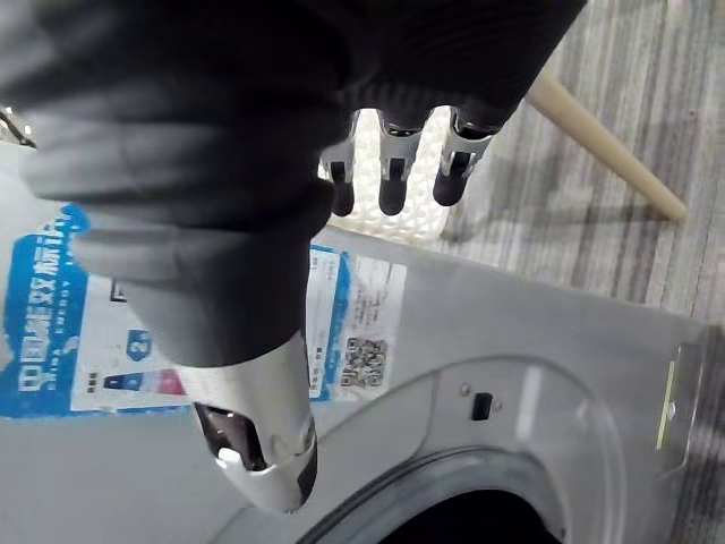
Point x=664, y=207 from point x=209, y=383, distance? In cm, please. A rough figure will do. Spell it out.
Sixty-one centimetres.
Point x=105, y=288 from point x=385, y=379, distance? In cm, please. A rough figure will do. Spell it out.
Thirteen centimetres.
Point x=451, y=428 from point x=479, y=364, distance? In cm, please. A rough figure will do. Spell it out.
Four centimetres.
